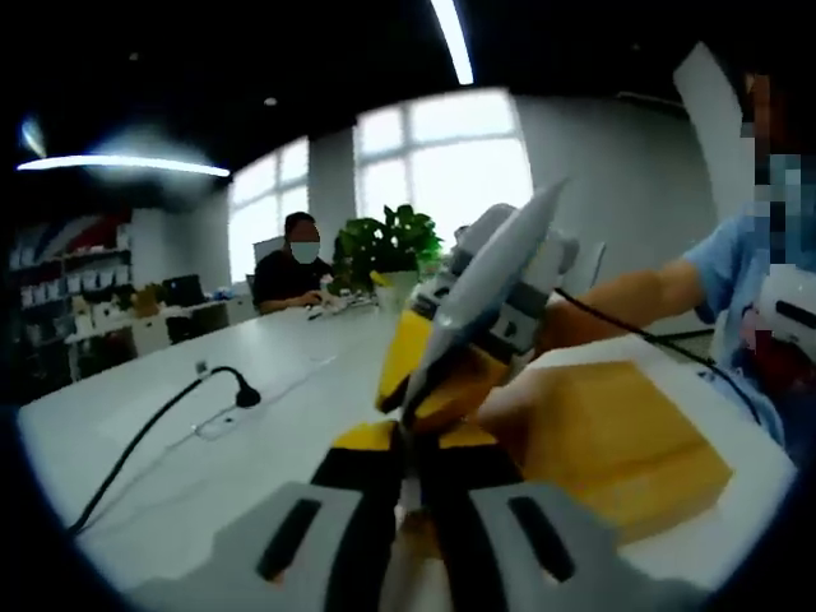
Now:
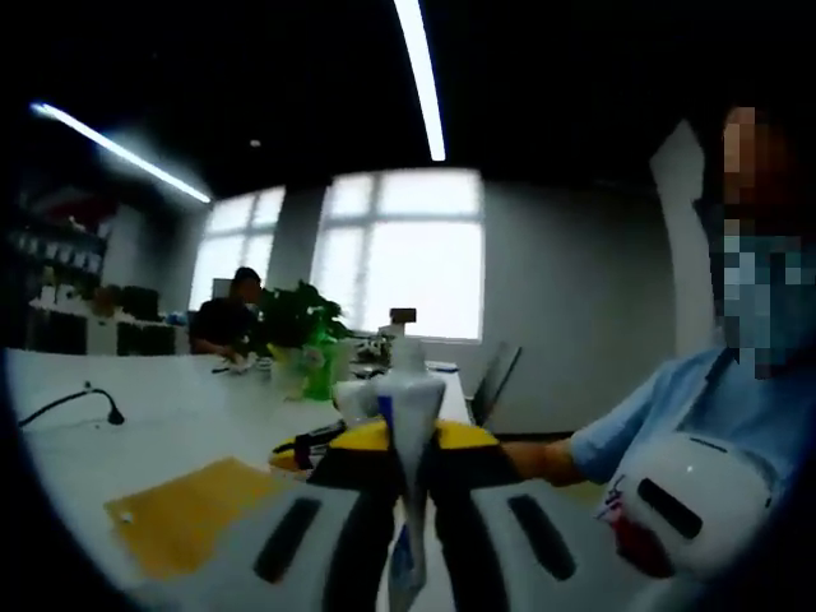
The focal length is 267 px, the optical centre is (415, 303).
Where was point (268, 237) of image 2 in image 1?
[302, 189]
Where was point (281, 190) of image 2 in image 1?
[303, 141]
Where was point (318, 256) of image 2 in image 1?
[360, 194]
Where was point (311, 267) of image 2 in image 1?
[356, 205]
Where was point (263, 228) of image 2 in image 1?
[294, 182]
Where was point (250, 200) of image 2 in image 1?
[272, 160]
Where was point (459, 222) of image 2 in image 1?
[497, 139]
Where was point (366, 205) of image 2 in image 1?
[399, 137]
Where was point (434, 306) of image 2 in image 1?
hidden
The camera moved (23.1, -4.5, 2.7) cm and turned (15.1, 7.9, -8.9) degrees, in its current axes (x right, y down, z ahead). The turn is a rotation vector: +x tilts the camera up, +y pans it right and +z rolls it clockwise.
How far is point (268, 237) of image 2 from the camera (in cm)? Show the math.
Same point in image 1: (302, 189)
Lens distortion: too large to triangulate
Estimated depth: about 289.4 cm
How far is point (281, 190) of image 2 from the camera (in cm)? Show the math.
Same point in image 1: (303, 141)
Lens distortion: too large to triangulate
Estimated depth: about 296.3 cm
